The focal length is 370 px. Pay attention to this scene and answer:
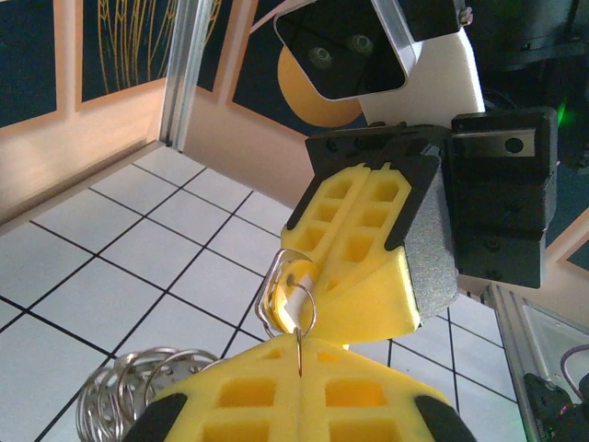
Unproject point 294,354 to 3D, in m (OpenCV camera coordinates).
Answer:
(0.000, 0.029, 0.080)

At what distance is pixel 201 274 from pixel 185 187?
0.645ft

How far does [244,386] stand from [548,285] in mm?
827

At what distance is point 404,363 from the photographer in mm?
497

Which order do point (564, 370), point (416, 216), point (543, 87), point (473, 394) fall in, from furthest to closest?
point (564, 370) → point (473, 394) → point (543, 87) → point (416, 216)

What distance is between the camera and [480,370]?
0.54 metres

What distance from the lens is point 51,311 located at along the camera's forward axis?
381 mm

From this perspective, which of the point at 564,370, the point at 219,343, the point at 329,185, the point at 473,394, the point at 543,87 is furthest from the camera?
the point at 564,370

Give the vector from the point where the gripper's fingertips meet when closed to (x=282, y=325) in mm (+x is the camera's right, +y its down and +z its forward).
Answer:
(-4, -4, 15)

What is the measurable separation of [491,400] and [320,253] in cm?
51.9

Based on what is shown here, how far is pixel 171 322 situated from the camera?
0.42 metres

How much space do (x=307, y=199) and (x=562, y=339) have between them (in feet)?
2.49

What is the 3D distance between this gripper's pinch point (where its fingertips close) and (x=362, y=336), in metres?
0.03

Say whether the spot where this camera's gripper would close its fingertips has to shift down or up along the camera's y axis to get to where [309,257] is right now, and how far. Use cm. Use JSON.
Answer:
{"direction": "up", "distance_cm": 2.2}

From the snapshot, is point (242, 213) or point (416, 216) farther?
point (242, 213)

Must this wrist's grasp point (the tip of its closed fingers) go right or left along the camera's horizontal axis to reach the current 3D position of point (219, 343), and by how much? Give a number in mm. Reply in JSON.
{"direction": "left", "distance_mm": 86}

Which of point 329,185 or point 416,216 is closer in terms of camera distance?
point 416,216

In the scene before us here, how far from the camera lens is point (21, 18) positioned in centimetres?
36.9

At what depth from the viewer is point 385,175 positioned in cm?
13.1

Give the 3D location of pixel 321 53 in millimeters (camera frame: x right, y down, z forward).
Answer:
(11, -63, 136)

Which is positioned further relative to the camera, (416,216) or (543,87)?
(543,87)

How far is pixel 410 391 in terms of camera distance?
6.5 centimetres

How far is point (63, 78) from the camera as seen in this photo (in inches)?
17.73

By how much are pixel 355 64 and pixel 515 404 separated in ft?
1.88

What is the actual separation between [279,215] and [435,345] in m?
0.33

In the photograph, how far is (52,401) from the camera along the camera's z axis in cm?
32.0

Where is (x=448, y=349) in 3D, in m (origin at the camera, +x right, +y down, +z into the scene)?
(0.236, 0.191, 0.547)
